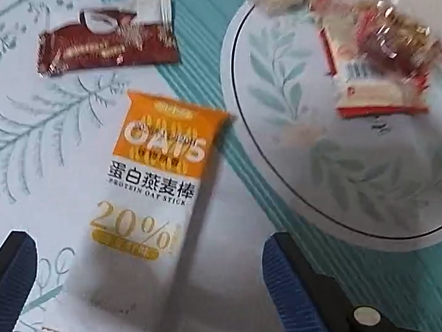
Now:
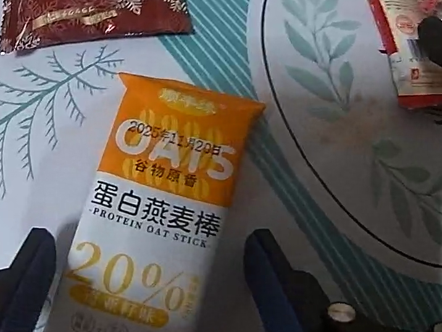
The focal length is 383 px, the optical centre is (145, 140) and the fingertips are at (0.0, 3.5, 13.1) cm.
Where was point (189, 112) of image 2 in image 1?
[174, 117]
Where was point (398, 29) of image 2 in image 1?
[339, 56]
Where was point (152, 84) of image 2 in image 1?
[149, 98]
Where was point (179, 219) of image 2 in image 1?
[167, 187]
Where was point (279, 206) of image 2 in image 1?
[240, 184]
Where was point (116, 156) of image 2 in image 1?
[125, 145]
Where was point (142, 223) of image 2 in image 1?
[142, 189]
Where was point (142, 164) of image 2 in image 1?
[142, 150]
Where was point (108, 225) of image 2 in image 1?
[119, 190]
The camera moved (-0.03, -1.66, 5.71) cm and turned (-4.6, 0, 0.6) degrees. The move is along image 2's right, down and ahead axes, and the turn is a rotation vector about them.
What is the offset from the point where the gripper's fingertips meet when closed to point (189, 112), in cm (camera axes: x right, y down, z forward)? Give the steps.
Same point in image 1: (174, 117)
Lens distortion: small
Corrected for the turn = (174, 117) rotated by (4.6, 0, -0.6) degrees = (174, 86)
Disparity in y = 86 - 112 = -26 px
Pixels from centre = 86 - 140 = -54 px
Depth = (focal length · move down - pixels from centre · move ahead) / disparity = (383 · (-1.66) - (-54) · 5.71) / (-26) = (-635.78 - (-308.34)) / (-26) = -327.44 / (-26) = 12.6 cm
Right of the camera = (x - centre x) · depth / focal length = (189 - 145) · 12.6 / 383 = 1.4 cm
Down from the camera = (y - centre y) · depth / focal length = (112 - 140) · 12.6 / 383 = -0.9 cm
Offset = (right, down, depth) - fingertips = (1.4, -0.9, 12.6) - (0.0, 3.5, 13.1) = (1.4, -4.4, -0.5) cm
Between the fingers? no
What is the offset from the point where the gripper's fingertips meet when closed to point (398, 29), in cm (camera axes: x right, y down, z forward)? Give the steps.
Same point in image 1: (339, 56)
Lens distortion: too large to triangulate
Depth ≈ 14.2 cm
Right of the camera ≈ 11.6 cm
Down from the camera ≈ -5.1 cm
Offset = (right, down, depth) - fingertips = (11.6, -5.1, 14.2) - (0.0, 3.5, 13.1) = (11.6, -8.6, 1.1) cm
Between the fingers? no
